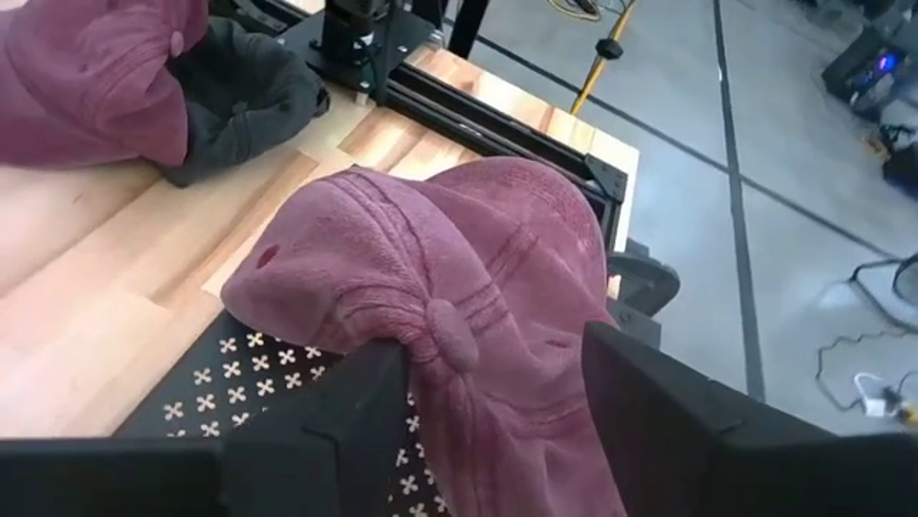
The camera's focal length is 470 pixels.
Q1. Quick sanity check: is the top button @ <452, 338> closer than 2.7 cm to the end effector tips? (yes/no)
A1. Yes.

